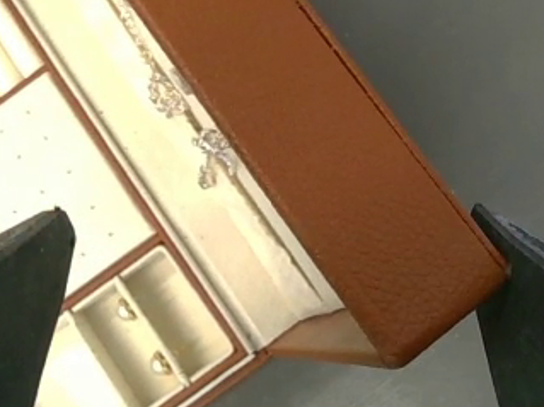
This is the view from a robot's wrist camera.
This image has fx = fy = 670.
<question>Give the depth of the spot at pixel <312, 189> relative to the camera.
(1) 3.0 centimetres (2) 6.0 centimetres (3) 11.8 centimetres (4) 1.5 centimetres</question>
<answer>3</answer>
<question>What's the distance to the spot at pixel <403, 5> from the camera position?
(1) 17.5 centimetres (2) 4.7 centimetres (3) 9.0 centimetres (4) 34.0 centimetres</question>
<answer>4</answer>
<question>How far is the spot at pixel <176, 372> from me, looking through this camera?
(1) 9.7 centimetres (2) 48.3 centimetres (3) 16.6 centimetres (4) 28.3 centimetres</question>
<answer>4</answer>
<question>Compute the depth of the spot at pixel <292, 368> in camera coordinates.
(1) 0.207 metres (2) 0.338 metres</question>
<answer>2</answer>
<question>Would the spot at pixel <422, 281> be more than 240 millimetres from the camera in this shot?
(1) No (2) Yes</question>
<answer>1</answer>
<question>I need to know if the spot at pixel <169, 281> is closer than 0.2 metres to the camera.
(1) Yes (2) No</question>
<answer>2</answer>
